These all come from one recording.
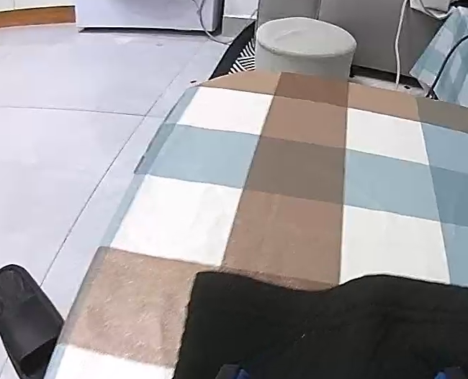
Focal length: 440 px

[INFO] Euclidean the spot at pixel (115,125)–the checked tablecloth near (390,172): 3.8 feet
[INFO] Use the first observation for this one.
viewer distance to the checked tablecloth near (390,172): 1.1 feet
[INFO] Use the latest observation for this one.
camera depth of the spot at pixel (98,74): 5.4 feet
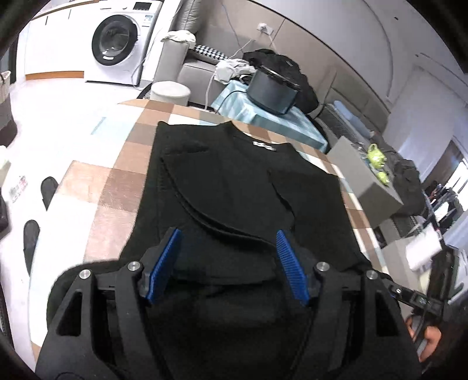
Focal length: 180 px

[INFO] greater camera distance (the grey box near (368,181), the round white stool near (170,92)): the round white stool
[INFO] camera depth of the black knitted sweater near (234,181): 1.1 feet
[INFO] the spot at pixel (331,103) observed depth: 8.1 feet
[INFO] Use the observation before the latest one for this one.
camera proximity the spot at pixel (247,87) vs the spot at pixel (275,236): the spot at pixel (275,236)
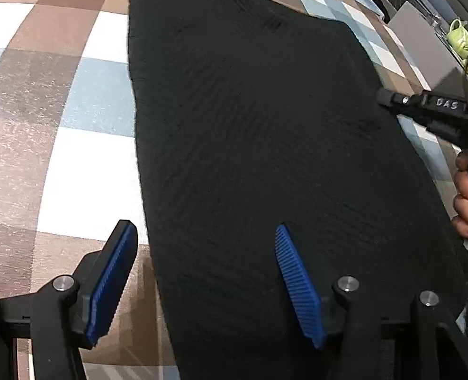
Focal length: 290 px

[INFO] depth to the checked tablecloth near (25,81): 0.5 feet
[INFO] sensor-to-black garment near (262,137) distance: 0.6 feet
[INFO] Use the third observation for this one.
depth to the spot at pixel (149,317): 0.5 feet
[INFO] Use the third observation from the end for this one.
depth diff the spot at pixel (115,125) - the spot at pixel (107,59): -1.2 feet
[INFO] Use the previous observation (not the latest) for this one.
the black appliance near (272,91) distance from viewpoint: 3.0 feet
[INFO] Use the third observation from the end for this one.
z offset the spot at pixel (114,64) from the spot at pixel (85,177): 1.7 feet
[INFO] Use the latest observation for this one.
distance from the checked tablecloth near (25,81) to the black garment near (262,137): 0.6 feet
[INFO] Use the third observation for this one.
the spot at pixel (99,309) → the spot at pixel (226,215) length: 0.3 feet
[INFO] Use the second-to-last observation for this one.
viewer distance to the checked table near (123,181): 0.8 feet
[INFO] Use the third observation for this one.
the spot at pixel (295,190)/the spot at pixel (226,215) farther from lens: the spot at pixel (295,190)
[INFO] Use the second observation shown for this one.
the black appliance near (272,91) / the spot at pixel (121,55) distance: 4.8 feet
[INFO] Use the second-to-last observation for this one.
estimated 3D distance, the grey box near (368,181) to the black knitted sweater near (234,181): 2.3 feet
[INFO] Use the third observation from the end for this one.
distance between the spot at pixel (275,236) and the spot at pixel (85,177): 3.3 feet
